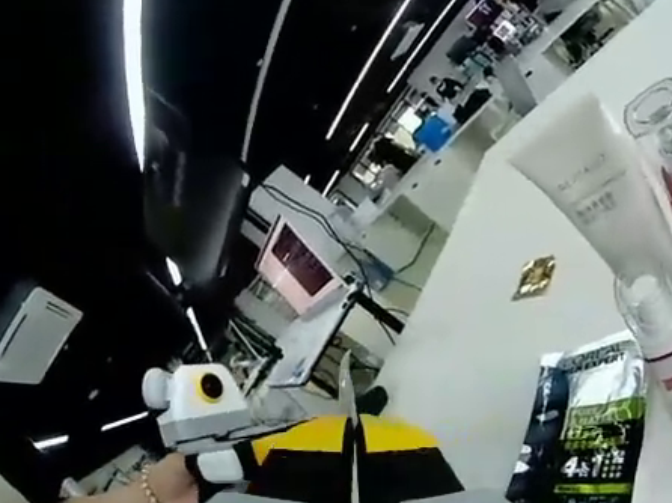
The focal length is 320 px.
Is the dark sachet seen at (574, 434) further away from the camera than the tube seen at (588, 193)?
Yes
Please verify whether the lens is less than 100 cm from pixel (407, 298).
No
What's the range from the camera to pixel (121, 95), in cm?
164.9 cm
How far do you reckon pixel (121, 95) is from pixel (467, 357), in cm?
244.4 cm
